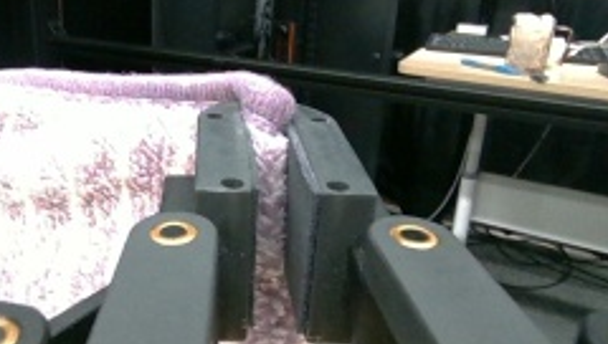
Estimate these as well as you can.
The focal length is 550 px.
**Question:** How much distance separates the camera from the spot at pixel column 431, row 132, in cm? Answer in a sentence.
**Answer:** The spot at pixel column 431, row 132 sits 194.0 centimetres from the camera.

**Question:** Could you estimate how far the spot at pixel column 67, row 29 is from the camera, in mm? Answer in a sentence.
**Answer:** The spot at pixel column 67, row 29 sits 1323 millimetres from the camera.

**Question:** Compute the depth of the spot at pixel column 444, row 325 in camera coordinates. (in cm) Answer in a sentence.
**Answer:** Along the camera's viewing axis, the spot at pixel column 444, row 325 is 6.1 centimetres out.

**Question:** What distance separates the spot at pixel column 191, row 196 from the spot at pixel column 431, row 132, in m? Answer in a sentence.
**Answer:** The spot at pixel column 191, row 196 and the spot at pixel column 431, row 132 sit about 1.906 metres from each other.

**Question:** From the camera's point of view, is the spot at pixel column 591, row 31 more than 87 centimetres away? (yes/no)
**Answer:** Yes

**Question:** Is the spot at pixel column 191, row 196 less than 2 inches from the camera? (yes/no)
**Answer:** No

